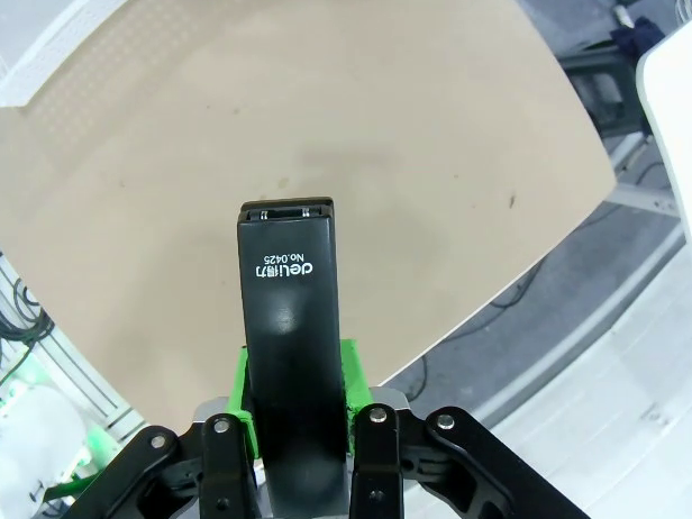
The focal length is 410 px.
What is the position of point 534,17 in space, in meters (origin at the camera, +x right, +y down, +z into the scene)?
(0.689, -0.891, 1.202)

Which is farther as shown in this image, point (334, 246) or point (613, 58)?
point (613, 58)

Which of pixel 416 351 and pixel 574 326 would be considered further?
pixel 574 326

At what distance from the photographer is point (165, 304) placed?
1.218 feet

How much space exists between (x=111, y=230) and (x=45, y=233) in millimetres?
83

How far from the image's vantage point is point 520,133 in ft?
1.236

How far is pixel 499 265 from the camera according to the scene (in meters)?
0.405

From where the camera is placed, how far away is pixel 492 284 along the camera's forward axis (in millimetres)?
409

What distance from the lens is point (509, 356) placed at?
148.2 centimetres

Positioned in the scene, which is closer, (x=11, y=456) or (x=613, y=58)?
(x=11, y=456)

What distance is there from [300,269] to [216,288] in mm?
284

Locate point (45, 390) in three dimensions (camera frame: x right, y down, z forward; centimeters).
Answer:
(-47.5, 20.3, 49.7)

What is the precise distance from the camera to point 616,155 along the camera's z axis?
53.71 inches

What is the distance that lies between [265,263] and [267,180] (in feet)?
0.856

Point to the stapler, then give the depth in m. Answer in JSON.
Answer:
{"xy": [288, 330], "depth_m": 0.115}

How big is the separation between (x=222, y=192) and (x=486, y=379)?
1420 millimetres

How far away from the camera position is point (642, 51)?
791 millimetres

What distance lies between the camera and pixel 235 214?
14.21 inches
